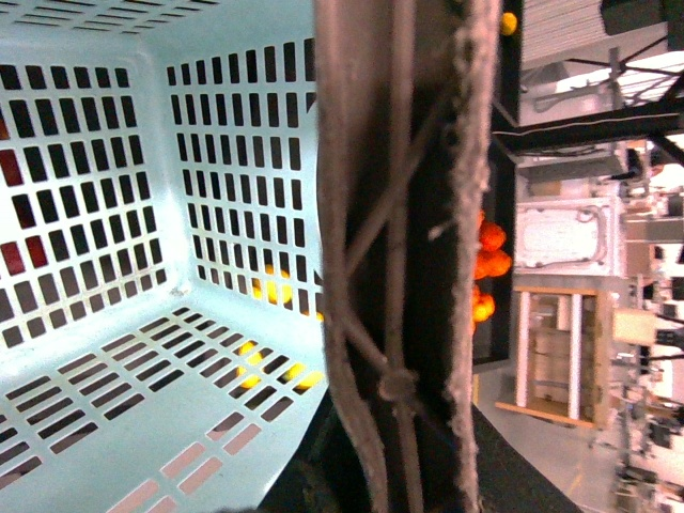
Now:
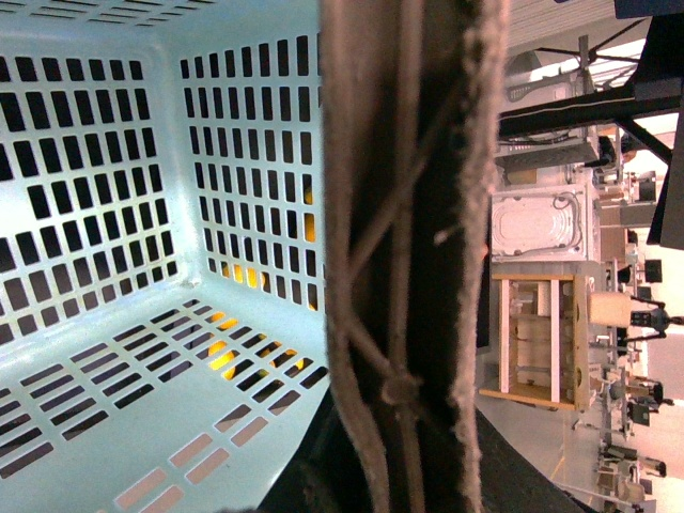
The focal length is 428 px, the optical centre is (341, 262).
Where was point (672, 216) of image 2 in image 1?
out of view
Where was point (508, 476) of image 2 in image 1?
on the gripper
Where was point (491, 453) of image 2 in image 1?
on the gripper
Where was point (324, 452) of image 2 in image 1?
on the gripper
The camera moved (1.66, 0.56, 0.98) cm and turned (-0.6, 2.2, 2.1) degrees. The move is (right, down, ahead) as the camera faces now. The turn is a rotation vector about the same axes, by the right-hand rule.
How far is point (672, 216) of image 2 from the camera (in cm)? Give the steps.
Same point in image 1: out of view, so can't triangulate
Estimated depth ~ 66.5 cm
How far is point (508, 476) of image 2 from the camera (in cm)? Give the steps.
Same point in image 1: it moves with the camera, so can't triangulate
Estimated depth ~ 5.7 cm
